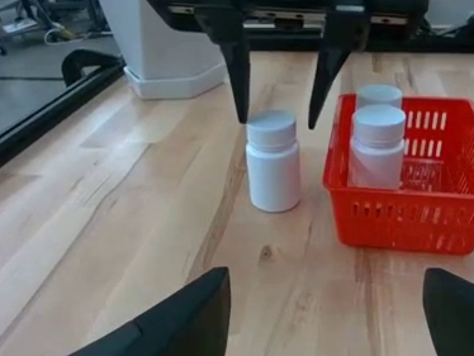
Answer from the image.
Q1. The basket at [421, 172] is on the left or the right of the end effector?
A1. Right.

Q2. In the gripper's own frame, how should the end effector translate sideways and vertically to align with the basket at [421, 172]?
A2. Right by 10.1cm and down by 3.2cm.

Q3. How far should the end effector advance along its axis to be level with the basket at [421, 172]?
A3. ~24.9cm.

